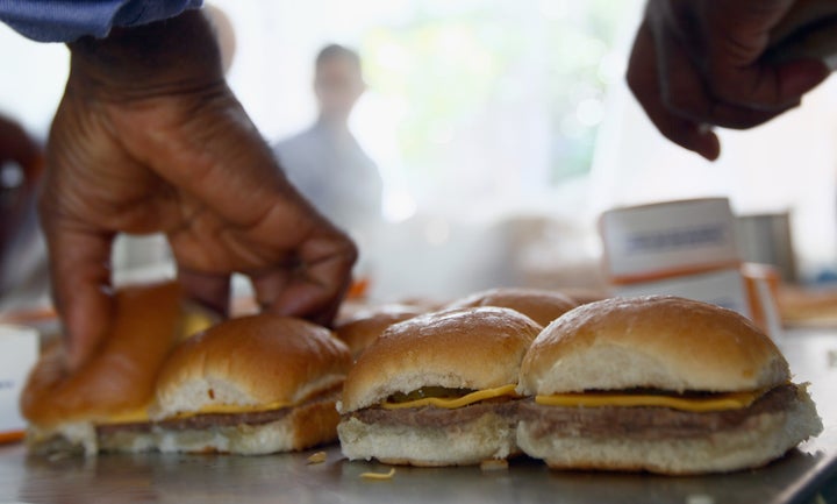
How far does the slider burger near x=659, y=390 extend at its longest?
7.2 centimeters.

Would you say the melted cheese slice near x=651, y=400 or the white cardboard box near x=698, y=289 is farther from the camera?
The white cardboard box.

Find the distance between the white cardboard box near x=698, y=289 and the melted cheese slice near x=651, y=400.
21.3 centimeters.

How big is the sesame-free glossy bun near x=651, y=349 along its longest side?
6.2 centimeters.

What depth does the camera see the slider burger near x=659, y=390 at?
31.5 centimeters.

